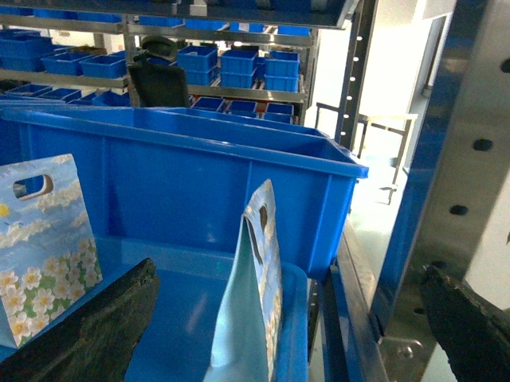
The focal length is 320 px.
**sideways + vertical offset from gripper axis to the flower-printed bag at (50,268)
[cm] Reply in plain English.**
Aligning the claw with the flower-printed bag at (50,268) in the gripper's frame takes 21.3cm to the left and 14.2cm down.

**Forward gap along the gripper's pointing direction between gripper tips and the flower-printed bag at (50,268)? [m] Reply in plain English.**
The flower-printed bag at (50,268) lies ahead of the gripper tips, along the gripper axis, by 0.149m.

